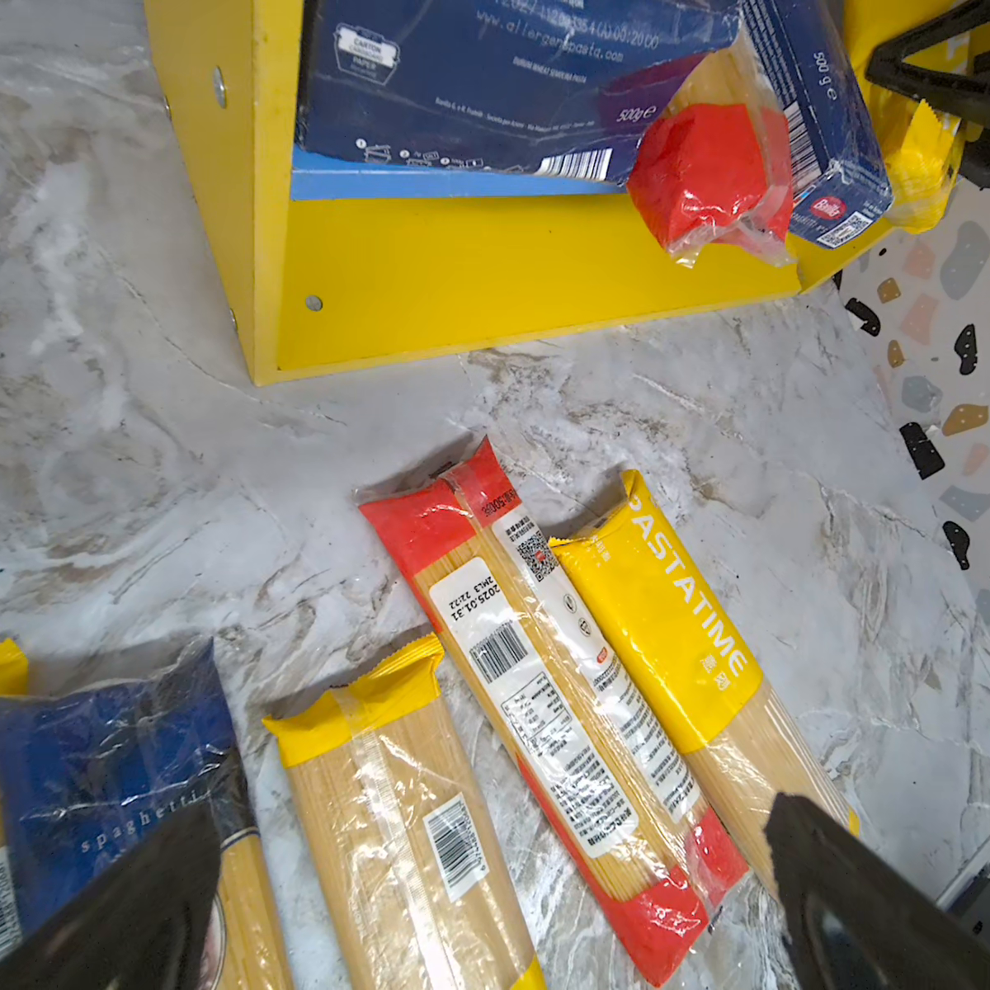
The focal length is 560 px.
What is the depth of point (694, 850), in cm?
31.2
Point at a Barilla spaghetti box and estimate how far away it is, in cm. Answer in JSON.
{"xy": [532, 87], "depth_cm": 17.4}
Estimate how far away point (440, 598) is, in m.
0.30
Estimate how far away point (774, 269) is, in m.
0.50
